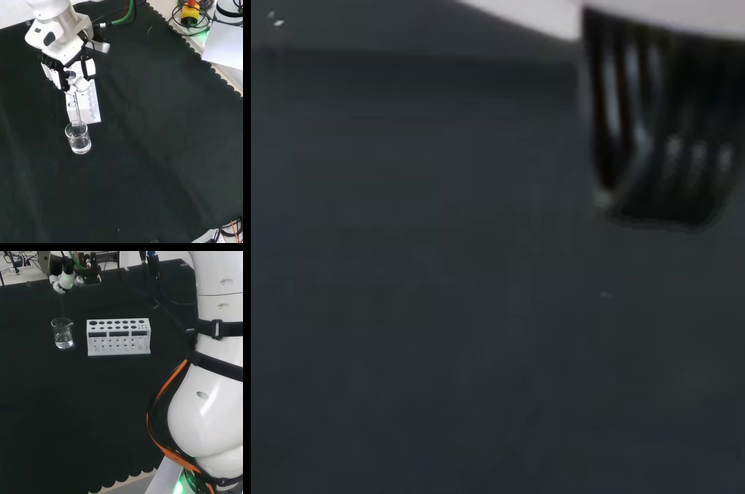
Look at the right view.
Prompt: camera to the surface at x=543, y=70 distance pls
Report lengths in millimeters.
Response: 492

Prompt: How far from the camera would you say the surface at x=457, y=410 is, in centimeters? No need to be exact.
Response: 40

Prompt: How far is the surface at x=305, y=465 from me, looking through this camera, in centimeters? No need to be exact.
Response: 40

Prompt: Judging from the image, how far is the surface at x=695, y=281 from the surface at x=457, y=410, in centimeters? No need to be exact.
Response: 8

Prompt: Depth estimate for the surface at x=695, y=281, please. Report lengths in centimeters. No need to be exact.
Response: 41

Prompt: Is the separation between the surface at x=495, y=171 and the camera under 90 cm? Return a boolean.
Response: True

